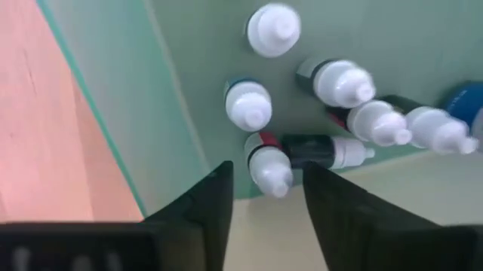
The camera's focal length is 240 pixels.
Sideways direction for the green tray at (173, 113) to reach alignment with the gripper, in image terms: right.
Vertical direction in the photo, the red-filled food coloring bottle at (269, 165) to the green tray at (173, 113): up.
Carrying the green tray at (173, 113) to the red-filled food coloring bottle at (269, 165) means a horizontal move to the right in the frame.
